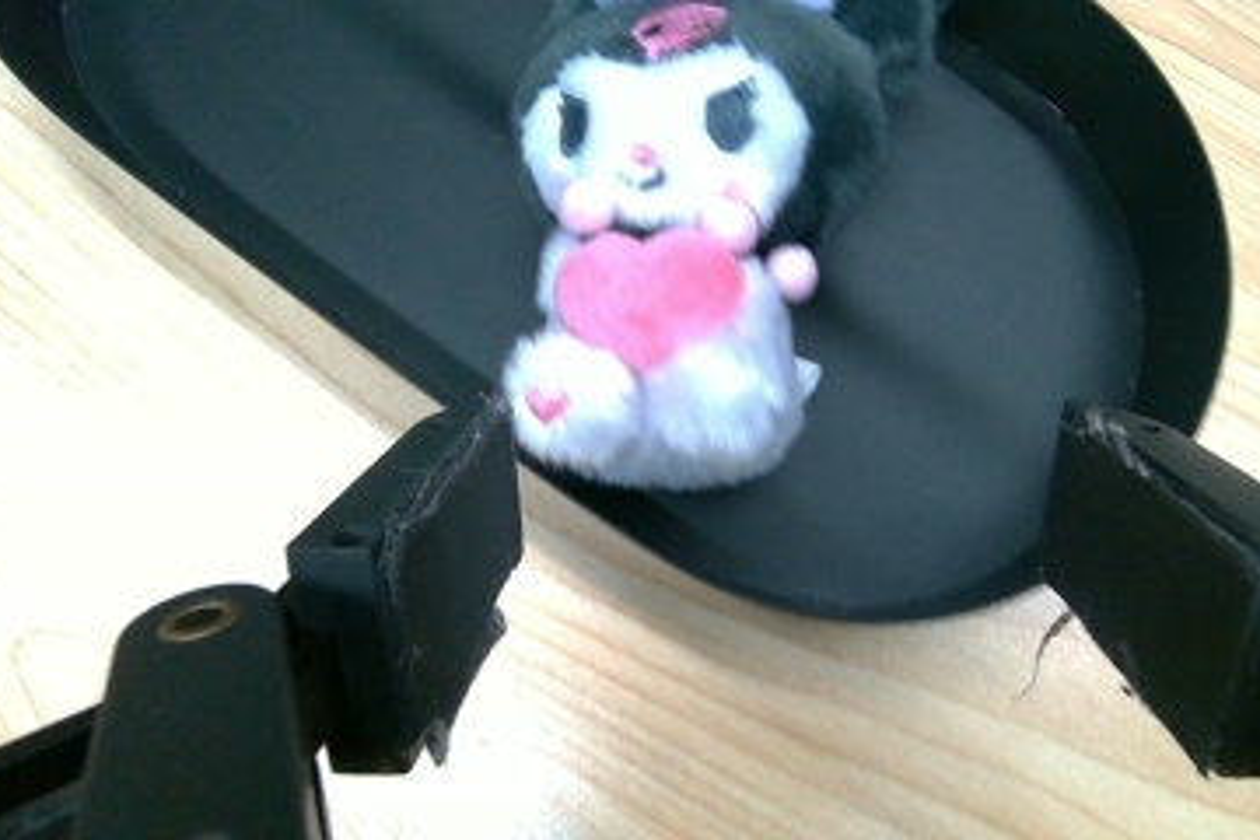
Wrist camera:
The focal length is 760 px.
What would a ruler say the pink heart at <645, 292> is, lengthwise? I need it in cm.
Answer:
3.1cm
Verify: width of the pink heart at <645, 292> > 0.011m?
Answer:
Yes
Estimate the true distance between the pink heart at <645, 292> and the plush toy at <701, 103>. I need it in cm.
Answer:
3.6cm
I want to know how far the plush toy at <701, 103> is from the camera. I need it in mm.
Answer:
133mm
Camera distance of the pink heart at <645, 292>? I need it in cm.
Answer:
12.6cm
